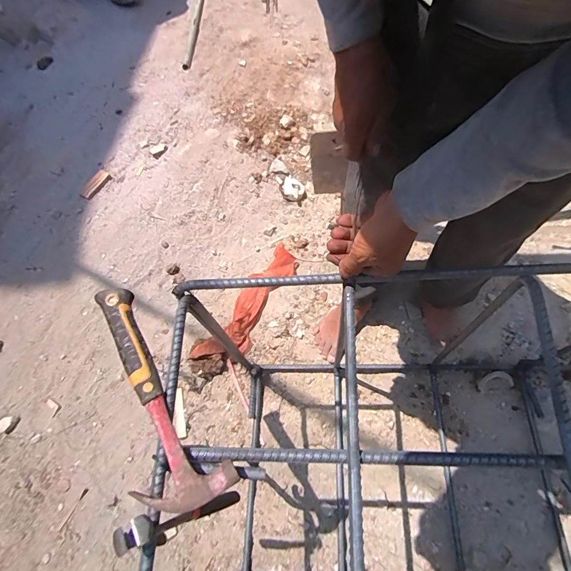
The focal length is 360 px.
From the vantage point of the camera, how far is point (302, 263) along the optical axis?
1.023 m

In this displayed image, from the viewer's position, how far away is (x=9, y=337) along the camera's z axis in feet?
3.132

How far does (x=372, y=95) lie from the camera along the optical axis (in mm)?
389

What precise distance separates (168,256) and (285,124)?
2.052 ft

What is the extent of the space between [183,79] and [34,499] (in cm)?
146.4

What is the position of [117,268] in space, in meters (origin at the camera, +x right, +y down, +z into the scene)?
(-0.492, -0.051, 1.039)

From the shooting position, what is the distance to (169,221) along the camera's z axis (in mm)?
1113

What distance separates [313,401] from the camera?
849 millimetres

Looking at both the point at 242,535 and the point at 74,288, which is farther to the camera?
the point at 74,288

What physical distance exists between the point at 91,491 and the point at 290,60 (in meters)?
1.542

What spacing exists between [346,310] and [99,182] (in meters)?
1.091

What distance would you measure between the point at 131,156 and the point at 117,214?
0.841ft

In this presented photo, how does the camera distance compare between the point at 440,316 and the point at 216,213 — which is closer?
the point at 440,316

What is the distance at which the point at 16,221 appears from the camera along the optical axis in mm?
1134

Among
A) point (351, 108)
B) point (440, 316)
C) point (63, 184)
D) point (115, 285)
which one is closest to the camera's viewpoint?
point (351, 108)

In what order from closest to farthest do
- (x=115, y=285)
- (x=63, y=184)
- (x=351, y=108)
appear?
(x=351, y=108)
(x=115, y=285)
(x=63, y=184)

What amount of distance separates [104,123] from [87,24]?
0.595m

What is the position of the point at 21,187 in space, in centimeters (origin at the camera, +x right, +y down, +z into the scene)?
(-87.3, -32.4, 117.6)

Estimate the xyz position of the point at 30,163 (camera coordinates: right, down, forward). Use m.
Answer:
(-0.902, -0.432, 1.254)

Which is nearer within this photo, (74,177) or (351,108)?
(351,108)

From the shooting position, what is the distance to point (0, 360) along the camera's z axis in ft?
3.069

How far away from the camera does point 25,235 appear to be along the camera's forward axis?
1.112m

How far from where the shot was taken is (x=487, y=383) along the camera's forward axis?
810 mm
